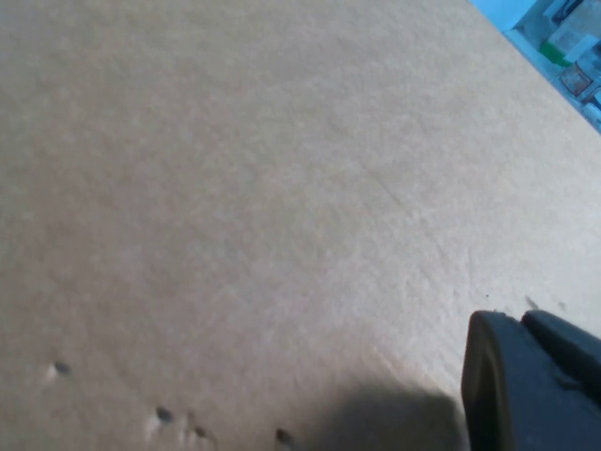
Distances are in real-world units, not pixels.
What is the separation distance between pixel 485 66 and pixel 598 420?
0.184m

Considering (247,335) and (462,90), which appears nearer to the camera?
(247,335)

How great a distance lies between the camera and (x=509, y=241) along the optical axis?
0.536ft

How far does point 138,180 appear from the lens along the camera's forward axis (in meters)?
0.111

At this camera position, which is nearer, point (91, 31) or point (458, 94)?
point (91, 31)

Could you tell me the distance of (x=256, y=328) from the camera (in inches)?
4.14

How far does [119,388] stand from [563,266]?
0.446 feet

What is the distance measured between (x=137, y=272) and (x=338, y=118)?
0.079 m

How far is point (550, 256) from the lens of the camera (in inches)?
6.71

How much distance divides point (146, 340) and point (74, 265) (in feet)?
0.057

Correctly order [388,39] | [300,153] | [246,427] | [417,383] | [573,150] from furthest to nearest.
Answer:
[573,150] → [388,39] → [300,153] → [417,383] → [246,427]

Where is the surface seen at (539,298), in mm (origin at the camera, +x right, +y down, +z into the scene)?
(65, 18, 155)

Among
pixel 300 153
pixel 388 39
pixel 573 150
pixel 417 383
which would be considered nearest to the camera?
pixel 417 383

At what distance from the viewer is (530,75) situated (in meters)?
0.246

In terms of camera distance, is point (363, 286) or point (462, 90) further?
point (462, 90)

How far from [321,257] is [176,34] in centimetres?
6.8

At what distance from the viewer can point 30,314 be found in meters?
0.088

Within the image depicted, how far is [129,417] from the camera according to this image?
86 millimetres

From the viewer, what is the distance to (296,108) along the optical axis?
0.492 feet

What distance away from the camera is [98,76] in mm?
122

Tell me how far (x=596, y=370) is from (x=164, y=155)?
0.282 feet

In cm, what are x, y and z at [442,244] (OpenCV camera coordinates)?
(3.8, 0.4, 14.7)

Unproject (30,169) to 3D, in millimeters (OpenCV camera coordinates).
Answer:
(-47, -11, 101)
